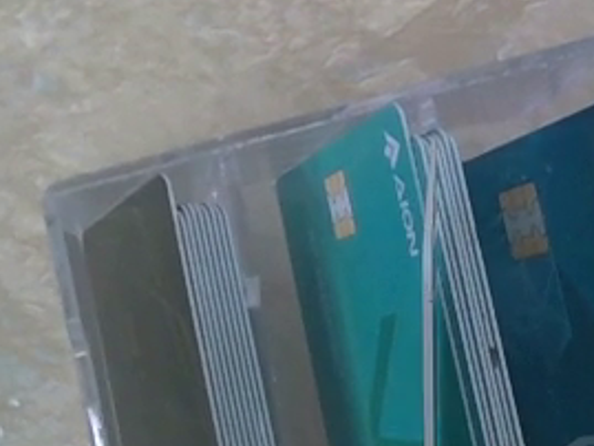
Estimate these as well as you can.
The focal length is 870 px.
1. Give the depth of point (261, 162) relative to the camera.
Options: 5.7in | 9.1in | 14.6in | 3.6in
5.7in
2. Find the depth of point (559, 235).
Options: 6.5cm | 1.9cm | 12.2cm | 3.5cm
12.2cm
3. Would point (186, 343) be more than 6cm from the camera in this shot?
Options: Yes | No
Yes
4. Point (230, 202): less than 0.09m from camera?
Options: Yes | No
No
